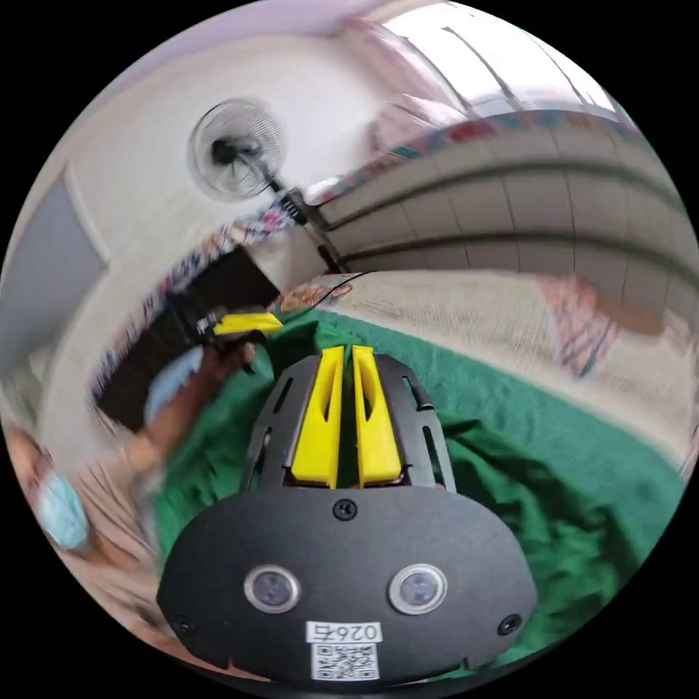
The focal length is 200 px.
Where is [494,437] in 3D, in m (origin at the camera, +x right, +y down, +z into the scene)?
(0.182, 0.104, 0.209)

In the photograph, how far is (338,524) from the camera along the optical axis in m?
0.04

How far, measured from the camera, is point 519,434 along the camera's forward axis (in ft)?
0.65

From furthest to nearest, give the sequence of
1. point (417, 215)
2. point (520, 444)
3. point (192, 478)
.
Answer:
point (417, 215), point (192, 478), point (520, 444)

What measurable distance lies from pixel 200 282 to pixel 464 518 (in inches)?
59.02

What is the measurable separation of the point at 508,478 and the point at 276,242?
1590mm

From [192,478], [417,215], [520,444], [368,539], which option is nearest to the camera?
[368,539]

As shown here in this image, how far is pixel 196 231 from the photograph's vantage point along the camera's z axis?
974mm

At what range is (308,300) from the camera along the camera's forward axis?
0.84 m

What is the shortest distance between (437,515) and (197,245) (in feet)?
5.22

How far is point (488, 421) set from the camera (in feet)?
0.77

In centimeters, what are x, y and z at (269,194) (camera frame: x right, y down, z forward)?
(-57.1, -112.2, 109.4)

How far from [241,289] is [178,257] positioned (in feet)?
1.69

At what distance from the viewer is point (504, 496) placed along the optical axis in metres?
0.16

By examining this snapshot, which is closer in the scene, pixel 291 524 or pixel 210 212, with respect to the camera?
pixel 291 524

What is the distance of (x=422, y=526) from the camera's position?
0.04 metres

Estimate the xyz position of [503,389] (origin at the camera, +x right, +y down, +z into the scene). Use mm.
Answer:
(228, 50, 254)

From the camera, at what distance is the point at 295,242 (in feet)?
4.29

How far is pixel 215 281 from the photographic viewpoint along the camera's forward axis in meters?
1.09

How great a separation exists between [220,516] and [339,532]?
3.4 cm

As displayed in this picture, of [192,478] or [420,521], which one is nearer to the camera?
[420,521]

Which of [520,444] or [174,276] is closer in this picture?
[520,444]

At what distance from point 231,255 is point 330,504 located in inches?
58.38
